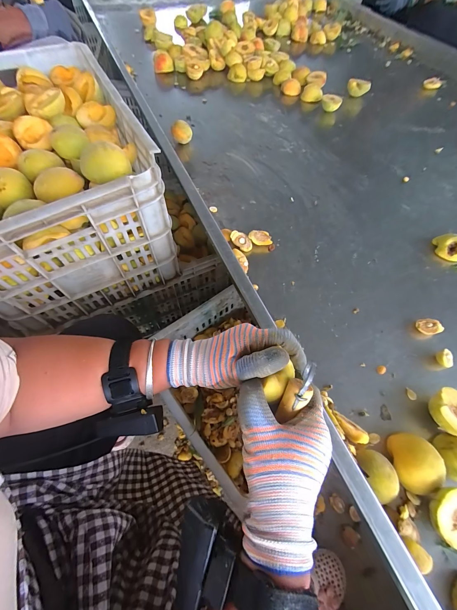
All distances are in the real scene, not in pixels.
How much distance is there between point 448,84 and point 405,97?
0.561 feet

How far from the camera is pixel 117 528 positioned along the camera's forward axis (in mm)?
292

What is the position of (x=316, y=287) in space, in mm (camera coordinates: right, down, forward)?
(157, -31, 446)

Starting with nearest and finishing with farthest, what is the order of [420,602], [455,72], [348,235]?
[420,602], [348,235], [455,72]

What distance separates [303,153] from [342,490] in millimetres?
858

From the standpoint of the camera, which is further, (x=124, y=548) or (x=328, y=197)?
(x=328, y=197)

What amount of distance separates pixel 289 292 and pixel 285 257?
0.258 ft

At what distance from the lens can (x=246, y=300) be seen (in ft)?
1.213

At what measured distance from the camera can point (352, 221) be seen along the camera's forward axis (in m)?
0.541

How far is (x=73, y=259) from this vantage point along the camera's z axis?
1.340 ft

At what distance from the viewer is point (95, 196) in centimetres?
32.8

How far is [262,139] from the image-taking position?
678mm

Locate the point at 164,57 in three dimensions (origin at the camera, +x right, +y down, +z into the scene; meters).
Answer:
(-0.218, -0.842, 0.852)

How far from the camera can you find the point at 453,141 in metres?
0.687

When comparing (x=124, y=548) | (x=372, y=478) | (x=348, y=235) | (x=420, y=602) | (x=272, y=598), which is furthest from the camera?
(x=348, y=235)

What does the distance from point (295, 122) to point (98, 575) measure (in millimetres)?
1015

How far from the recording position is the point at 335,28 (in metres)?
1.045

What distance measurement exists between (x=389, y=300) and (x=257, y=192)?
1.160 ft

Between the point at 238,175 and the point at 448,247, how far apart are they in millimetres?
464

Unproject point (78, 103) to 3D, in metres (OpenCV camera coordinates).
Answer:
(-0.281, -0.379, 0.471)

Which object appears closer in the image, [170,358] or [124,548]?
[170,358]

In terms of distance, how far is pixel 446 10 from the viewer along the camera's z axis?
42.62 inches

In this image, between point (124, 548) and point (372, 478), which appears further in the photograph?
point (124, 548)
